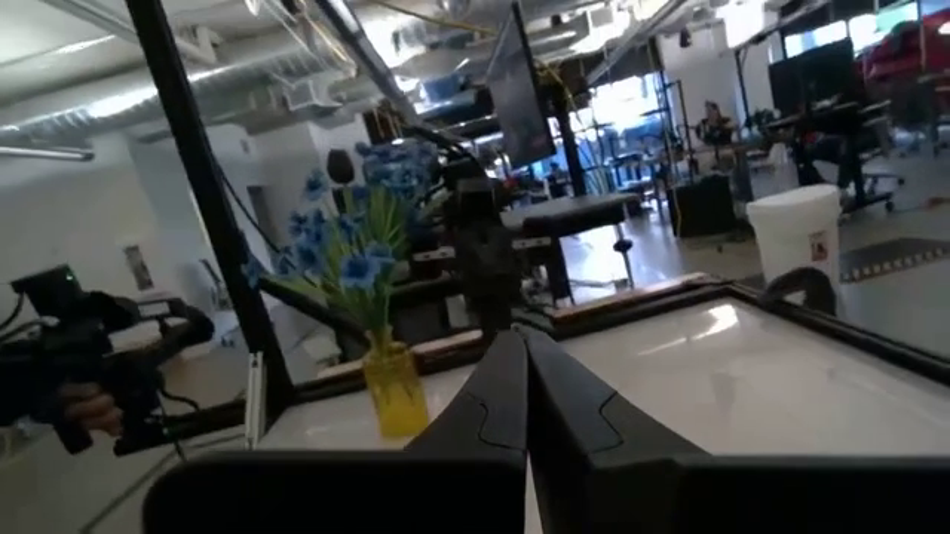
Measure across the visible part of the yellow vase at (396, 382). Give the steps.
Actual size ≈ 6.1 cm
Opposite edges: (369, 390), (419, 376)
Size in the image = √((419 − 369)² + (390 − 376)²) = 52 px
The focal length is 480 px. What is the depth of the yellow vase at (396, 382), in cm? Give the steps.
Depth = focal length × actual size ÷ size in the image = 480 × 6.1 ÷ 52 = 56.3 cm
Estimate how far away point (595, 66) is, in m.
5.45
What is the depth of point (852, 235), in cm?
366.0
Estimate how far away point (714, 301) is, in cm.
74.3
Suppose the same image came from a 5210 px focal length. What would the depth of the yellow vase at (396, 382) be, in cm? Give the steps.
Depth = focal length × actual size ÷ size in the image = 5210 × 6.1 ÷ 52 = 611.2 cm
